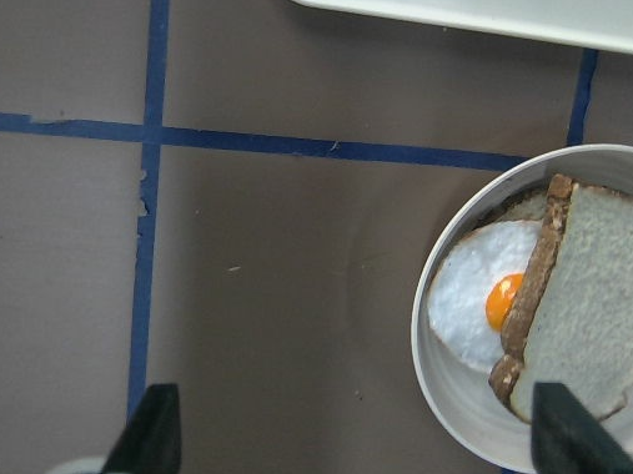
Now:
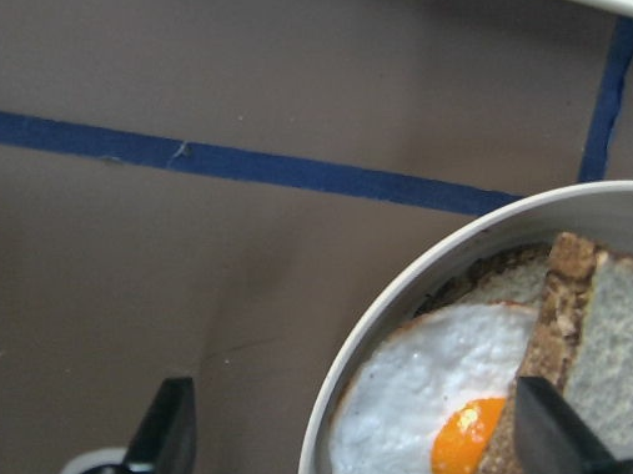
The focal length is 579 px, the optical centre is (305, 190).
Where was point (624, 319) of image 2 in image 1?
[591, 220]
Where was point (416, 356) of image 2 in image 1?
[473, 253]
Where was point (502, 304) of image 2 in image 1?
[522, 220]
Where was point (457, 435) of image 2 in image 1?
[499, 295]
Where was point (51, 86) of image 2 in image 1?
[263, 117]
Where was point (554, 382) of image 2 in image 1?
[551, 254]
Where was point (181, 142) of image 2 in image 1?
[334, 142]
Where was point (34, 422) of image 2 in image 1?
[257, 306]
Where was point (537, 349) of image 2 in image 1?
[543, 239]
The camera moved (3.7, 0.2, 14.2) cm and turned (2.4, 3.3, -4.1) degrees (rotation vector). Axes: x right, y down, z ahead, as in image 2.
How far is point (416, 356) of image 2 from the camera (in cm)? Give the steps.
Same point in image 1: (473, 253)
Lens distortion: small
Corrected for the turn = (473, 253) rotated by (-2.4, -3.3, 4.1) degrees = (433, 287)
Shift in y = 287 − 356 = -69 px
Pixels from centre = 287 − 190 = 97 px
Depth = (focal length × move down − pixels from centre × move ahead) / shift = (579 × 0.2 − 97 × 14.2) / (-69) = (115.8 − 1377.4) / (-69) = -1261.6 / (-69) = 18.3 cm
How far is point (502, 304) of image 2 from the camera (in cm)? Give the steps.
Same point in image 1: (522, 220)
Lens distortion: small
Corrected for the turn = (522, 220) rotated by (-2.4, -3.3, 4.1) degrees = (482, 258)
Shift in y = 258 − 304 = -46 px
Pixels from centre = 258 − 190 = 68 px
Depth = (focal length × move down − pixels from centre × move ahead) / shift = (579 × 0.2 − 68 × 14.2) / (-46) = (115.8 − 965.6) / (-46) = -849.8 / (-46) = 18.5 cm
